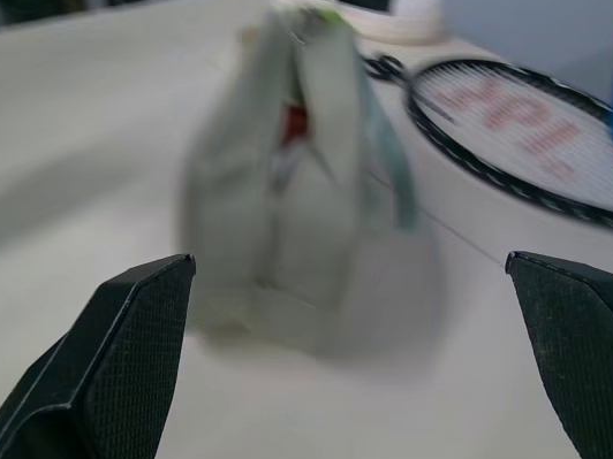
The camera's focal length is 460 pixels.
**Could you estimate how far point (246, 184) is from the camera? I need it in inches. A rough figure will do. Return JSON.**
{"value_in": 9}

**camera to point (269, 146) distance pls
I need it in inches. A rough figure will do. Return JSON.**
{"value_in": 10}

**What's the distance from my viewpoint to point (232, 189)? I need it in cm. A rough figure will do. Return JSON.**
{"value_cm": 24}

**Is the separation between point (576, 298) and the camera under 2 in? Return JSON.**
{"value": false}

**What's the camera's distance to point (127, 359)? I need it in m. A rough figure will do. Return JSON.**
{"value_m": 0.07}

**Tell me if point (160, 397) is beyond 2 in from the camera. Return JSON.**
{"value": true}

